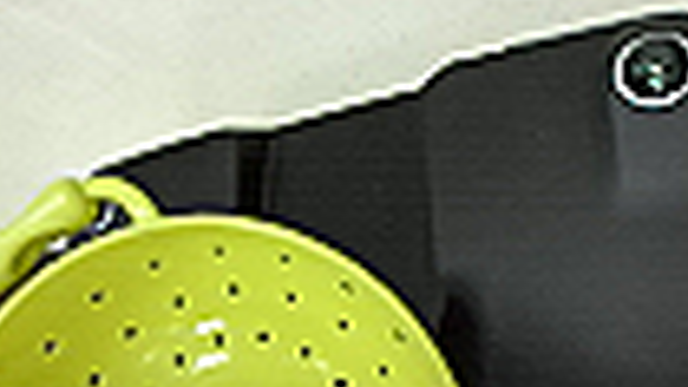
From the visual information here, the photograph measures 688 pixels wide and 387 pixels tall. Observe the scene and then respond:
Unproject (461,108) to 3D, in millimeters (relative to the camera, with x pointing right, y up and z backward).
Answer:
(94, 67, -468)

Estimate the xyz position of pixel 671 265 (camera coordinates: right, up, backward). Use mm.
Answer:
(211, -46, -367)

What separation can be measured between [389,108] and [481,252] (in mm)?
191

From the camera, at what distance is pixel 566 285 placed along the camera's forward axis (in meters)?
0.392

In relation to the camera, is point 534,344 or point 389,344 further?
point 534,344

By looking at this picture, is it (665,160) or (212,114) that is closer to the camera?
(665,160)

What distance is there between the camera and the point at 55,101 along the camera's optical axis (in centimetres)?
104.5

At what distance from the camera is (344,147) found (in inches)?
22.38

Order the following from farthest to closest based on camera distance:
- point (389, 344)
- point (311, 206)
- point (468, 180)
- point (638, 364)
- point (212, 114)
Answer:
point (212, 114)
point (311, 206)
point (468, 180)
point (638, 364)
point (389, 344)

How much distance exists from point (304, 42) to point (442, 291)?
53.1 centimetres

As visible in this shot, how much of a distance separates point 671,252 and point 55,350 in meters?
0.360

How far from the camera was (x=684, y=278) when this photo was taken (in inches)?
14.22

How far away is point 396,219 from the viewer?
49.9cm

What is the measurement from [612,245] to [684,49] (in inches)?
5.57

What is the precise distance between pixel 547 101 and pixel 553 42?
0.047 meters

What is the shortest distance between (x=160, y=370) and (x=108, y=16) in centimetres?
101.6

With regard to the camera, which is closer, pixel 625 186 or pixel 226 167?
pixel 625 186

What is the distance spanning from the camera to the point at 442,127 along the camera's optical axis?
0.470 meters

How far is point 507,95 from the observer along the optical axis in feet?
1.487

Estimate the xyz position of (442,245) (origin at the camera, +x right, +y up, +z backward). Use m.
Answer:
(0.074, -0.039, -0.438)

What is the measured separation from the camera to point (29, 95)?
3.513ft

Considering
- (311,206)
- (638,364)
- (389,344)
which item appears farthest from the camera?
(311,206)

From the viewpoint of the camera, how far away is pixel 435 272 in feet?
1.424
